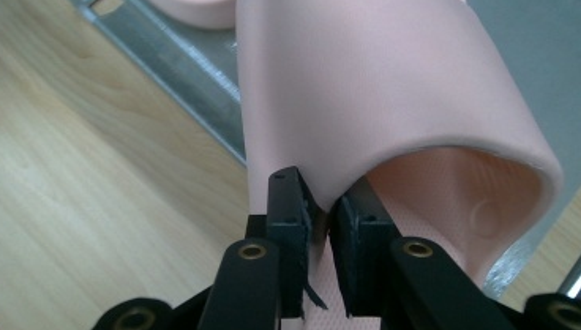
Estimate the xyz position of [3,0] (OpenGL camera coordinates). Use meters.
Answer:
(-0.328, 0.188, -0.389)

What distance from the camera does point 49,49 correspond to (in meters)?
0.383

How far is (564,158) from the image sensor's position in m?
0.217

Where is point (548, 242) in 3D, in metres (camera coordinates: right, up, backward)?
(0.302, -0.091, -0.401)

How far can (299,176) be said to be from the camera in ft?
0.365

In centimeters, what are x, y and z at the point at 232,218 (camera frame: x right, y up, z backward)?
(-6.2, -5.8, -36.8)

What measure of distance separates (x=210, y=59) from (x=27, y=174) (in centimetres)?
28.6

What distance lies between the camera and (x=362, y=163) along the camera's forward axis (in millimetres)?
89

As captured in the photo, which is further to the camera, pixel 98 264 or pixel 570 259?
pixel 570 259

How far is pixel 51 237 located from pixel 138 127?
14.3 cm

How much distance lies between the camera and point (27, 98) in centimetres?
37.0

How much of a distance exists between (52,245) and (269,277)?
373 millimetres

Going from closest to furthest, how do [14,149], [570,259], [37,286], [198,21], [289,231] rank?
[289,231], [198,21], [37,286], [14,149], [570,259]

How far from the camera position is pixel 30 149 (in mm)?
359

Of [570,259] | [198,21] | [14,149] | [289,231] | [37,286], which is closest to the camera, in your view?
[289,231]

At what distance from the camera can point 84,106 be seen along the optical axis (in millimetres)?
374

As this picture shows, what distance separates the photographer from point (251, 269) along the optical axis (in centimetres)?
6.4

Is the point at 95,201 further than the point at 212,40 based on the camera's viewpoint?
Yes

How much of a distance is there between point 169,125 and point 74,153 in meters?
0.103

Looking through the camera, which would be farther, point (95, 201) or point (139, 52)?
point (139, 52)

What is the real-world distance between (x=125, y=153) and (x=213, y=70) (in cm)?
22.2

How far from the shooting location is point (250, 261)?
0.218 ft

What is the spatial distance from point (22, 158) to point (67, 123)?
56 millimetres
